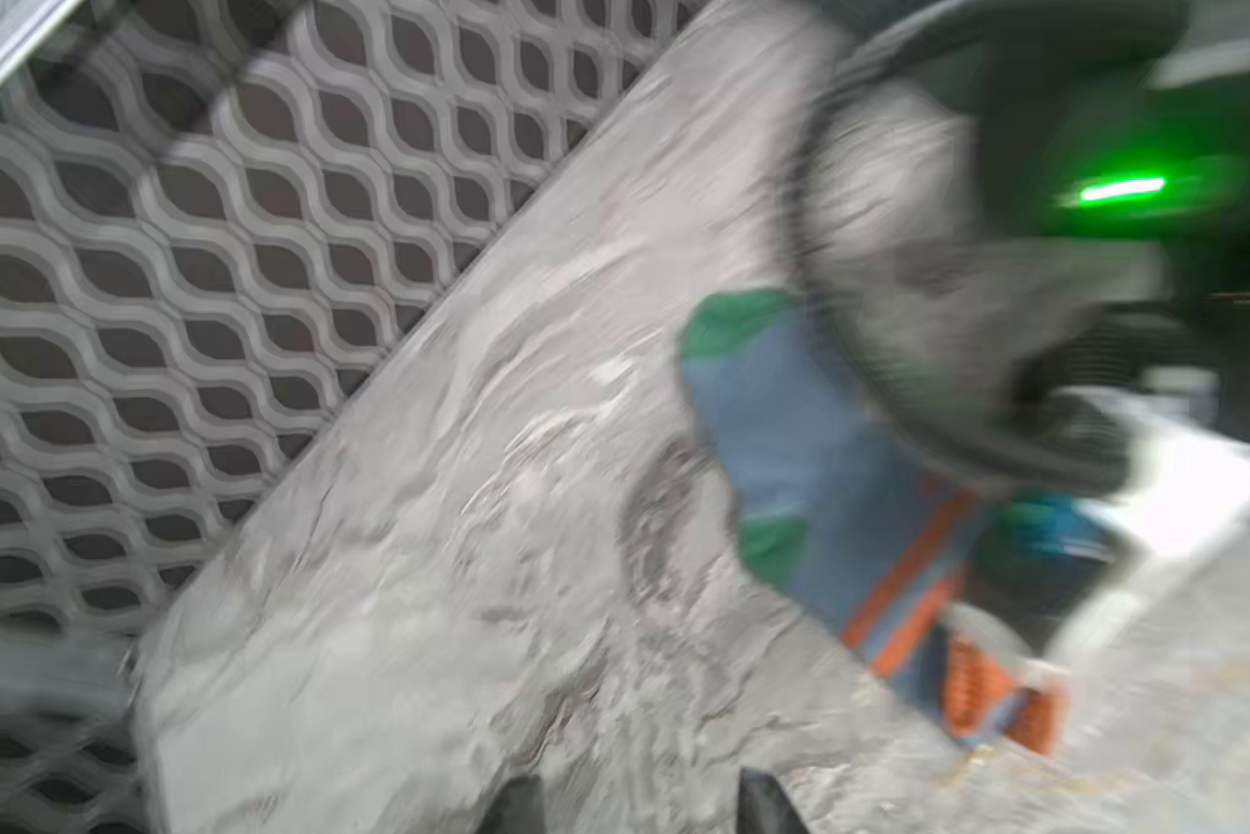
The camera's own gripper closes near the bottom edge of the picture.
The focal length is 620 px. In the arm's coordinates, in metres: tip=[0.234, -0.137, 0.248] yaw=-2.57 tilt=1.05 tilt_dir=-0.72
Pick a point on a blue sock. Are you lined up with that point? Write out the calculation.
Blue sock: at (808, 476)
Going straight down, the gripper lands at: (862, 833)
Offset right in the image ≈ 0.000 m
Offset up in the image ≈ 0.172 m
Image right, in the arm's axes = (cos(yaw), sin(yaw)) = (cos(-2.57), sin(-2.57)) = (-0.841, -0.541)
Image up, in the arm's axes = (-sin(yaw), cos(yaw)) = (0.541, -0.841)
Move = offset right × image right + offset up × image up = 0.000 × (-0.841, -0.541) + 0.172 × (0.541, -0.841) = (0.093, -0.145) m
Target = tip + move = (0.234, -0.137) + (0.093, -0.145) = (0.327, -0.282) m
Distance to move = √(0.093² + (-0.145)²) = 0.172 m
Lined up (within 0.02 m)? 0.172 ≥ 0.02, so no
